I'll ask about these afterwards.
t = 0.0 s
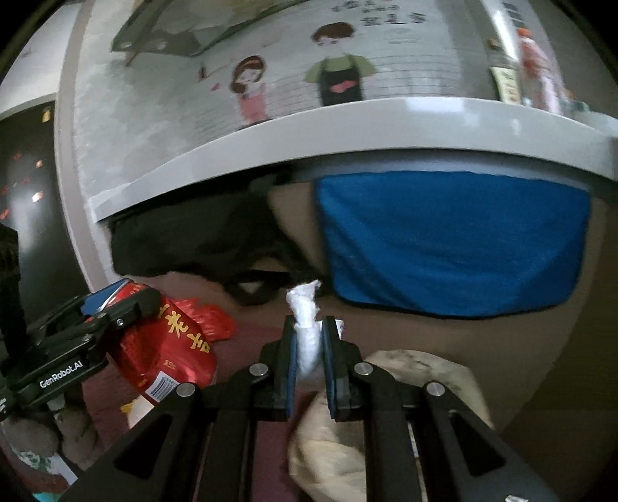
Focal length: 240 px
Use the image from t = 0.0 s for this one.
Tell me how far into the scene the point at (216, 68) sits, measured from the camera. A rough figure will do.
About 782 mm.
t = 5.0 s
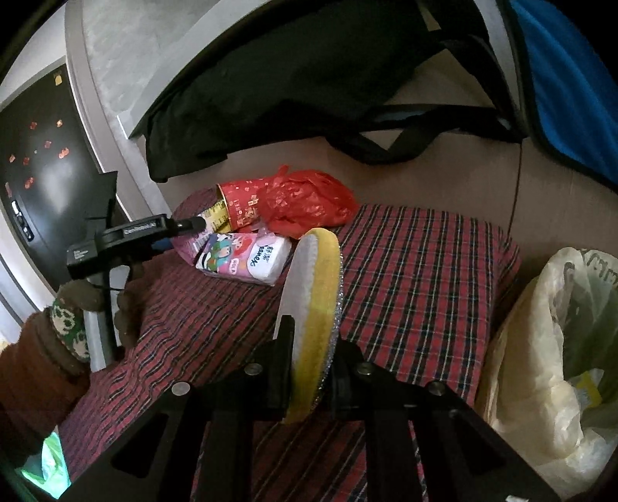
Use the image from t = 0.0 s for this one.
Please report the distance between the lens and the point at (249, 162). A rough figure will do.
272 mm or so.
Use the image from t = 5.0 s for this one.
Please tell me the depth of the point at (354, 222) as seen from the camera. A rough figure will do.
Roughly 266 mm.
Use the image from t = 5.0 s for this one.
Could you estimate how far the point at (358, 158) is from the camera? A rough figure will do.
Close to 241 mm.
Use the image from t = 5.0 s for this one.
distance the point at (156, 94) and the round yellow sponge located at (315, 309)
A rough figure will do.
They're about 544 mm apart.
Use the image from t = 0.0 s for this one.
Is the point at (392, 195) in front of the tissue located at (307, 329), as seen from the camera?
nope
